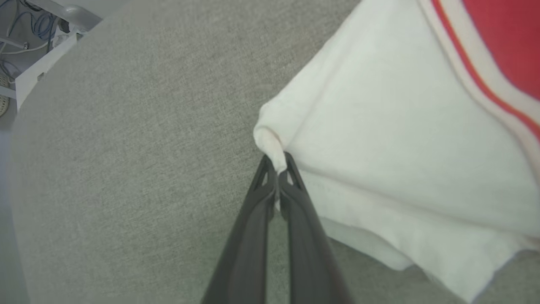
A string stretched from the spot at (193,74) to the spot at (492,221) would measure 16.7 centimetres.
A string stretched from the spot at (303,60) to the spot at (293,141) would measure 4.4 centimetres.
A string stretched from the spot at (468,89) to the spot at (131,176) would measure 19.1 centimetres.
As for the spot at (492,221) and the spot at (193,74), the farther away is the spot at (193,74).
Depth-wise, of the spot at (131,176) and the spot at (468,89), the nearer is the spot at (468,89).
